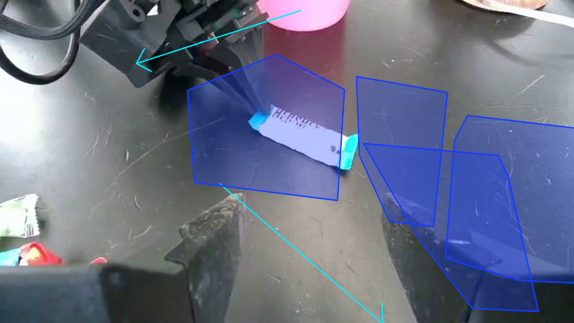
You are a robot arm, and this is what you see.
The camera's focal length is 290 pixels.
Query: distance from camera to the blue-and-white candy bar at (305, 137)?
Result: around 25.4 cm
